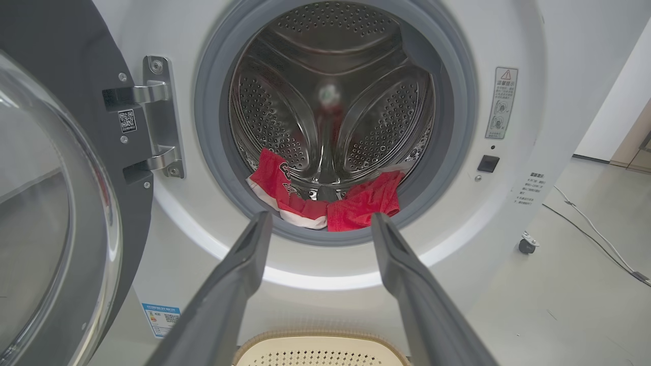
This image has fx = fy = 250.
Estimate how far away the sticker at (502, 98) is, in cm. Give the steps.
Physical size ~ 7.3 cm
Edge pixels: (496, 139), (507, 68)
Size in pixels = sqrt((507 - 496)**2 + (139 - 68)**2) = 72 px
Distance = focal length * physical size / size in pixels = 250 * 7.3 / 72 = 25.3 cm
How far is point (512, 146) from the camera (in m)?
0.28
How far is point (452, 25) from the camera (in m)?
0.23
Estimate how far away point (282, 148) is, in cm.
64.8
